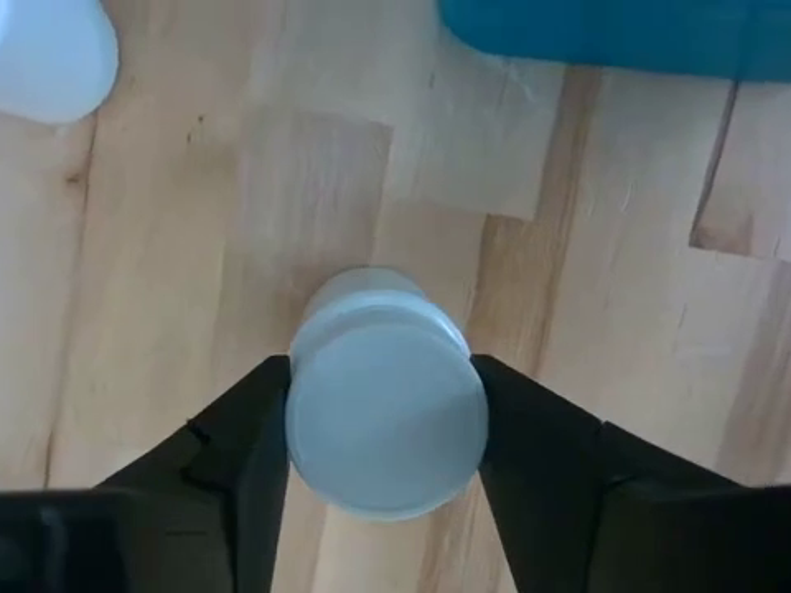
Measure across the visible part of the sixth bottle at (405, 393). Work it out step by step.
Actual size: about 3.3 cm
Opposite edges: (289, 393), (483, 393)
Size in the image = 483 - 289 = 194 px
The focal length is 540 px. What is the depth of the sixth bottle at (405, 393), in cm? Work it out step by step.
Depth = focal length * actual size / size in the image = 540 * 3.3 / 194 = 9.2 cm
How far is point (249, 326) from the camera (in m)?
0.164
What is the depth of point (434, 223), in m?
0.155
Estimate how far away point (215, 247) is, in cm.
16.1
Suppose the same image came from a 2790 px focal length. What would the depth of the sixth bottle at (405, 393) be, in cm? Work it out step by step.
Depth = focal length * actual size / size in the image = 2790 * 3.3 / 194 = 47.5 cm
